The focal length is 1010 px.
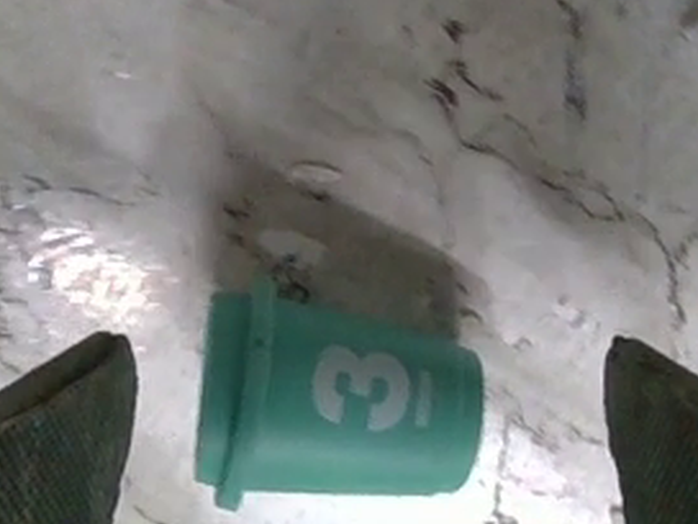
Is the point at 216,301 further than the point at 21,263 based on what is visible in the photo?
No

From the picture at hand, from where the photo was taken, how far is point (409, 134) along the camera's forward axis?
163 millimetres

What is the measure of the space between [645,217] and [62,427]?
0.098 metres

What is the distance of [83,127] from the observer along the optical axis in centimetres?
16.7

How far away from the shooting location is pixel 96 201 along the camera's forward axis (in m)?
0.171

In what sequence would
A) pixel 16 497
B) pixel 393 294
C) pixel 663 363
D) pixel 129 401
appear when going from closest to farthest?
pixel 16 497 < pixel 663 363 < pixel 129 401 < pixel 393 294

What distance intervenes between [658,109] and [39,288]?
0.109m

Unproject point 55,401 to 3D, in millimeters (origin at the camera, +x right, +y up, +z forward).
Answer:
(-33, -16, 116)

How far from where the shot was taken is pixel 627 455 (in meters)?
0.135

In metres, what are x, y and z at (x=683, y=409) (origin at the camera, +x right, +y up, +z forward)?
(0.037, -0.016, 0.109)

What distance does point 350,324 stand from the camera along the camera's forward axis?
0.156 meters

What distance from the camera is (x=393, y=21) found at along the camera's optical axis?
0.517 feet

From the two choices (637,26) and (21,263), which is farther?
(21,263)

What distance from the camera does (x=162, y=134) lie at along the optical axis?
0.167 metres

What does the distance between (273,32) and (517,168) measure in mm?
45

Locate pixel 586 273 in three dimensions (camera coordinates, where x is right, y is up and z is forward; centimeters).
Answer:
(4.0, -0.2, 16.8)

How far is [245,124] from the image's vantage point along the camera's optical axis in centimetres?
16.5

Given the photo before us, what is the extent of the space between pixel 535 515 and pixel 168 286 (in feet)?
0.256

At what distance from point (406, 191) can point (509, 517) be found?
0.064 meters

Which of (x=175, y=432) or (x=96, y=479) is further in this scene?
(x=175, y=432)

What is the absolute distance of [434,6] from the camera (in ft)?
0.512

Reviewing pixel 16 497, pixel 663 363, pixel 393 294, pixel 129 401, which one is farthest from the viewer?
pixel 393 294
